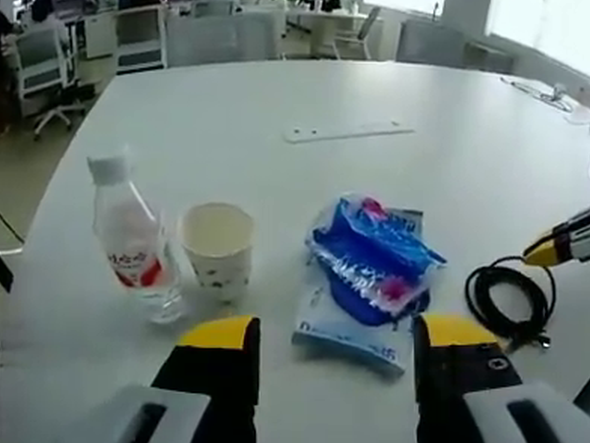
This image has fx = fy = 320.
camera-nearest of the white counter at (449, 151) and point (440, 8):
white counter at (449, 151)
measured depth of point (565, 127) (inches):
34
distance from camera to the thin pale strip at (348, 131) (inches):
24
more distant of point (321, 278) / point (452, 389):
point (321, 278)
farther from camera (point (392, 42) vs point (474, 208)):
point (392, 42)
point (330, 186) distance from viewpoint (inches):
19
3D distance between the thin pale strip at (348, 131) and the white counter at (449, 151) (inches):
8
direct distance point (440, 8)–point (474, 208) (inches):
131
